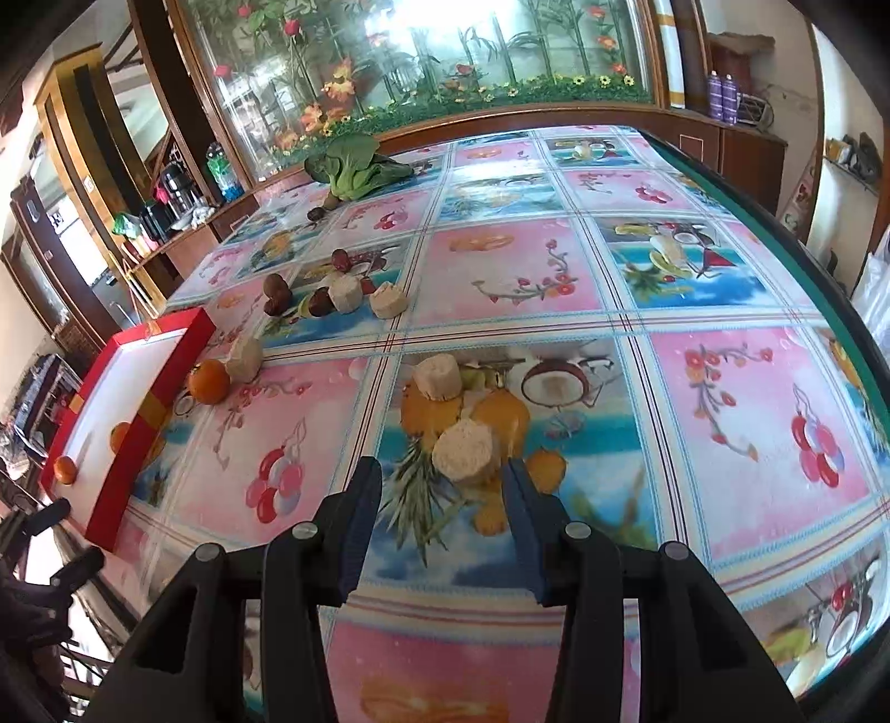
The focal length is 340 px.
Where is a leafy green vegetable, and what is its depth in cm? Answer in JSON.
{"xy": [351, 167], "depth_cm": 39.7}
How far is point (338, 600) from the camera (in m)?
0.06
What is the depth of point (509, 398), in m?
0.16
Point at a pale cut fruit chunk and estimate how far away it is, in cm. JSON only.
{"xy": [465, 449], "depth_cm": 13.0}
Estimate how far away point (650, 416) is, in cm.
13.0
